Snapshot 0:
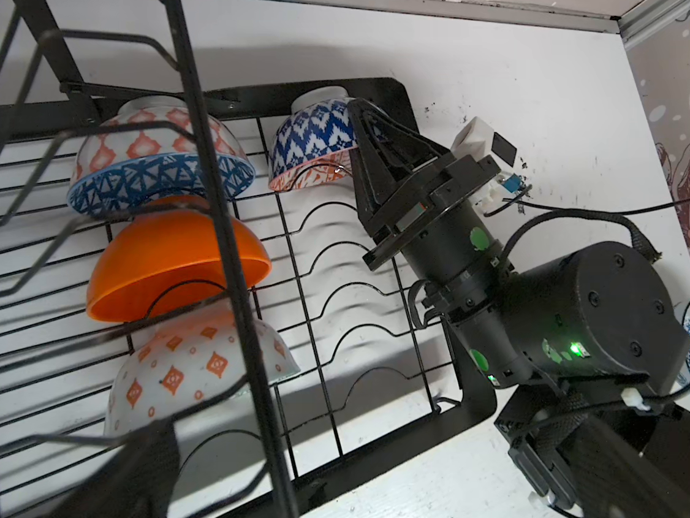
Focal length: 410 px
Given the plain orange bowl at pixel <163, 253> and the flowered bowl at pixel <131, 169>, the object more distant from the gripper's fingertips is the flowered bowl.
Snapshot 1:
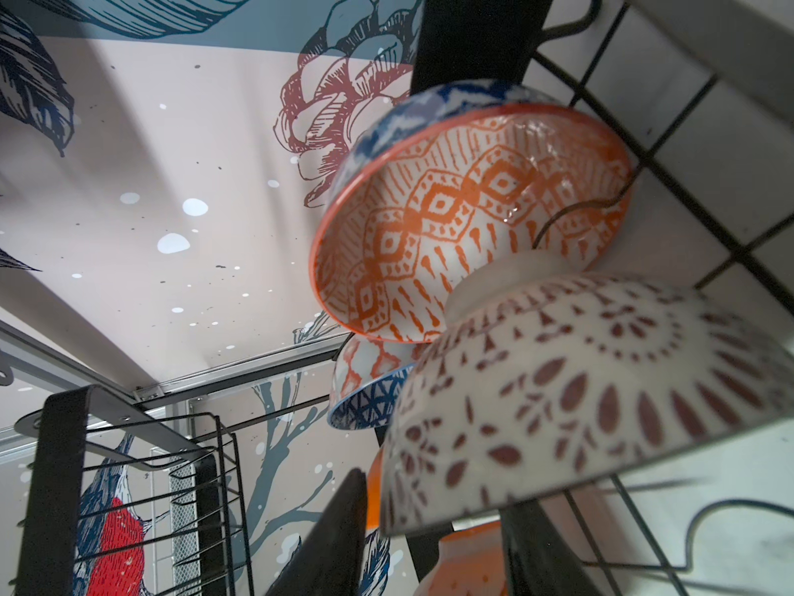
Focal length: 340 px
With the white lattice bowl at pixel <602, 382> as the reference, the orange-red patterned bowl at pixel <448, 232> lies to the left in the picture.
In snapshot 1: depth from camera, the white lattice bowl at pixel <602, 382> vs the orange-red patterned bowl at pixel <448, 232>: closer
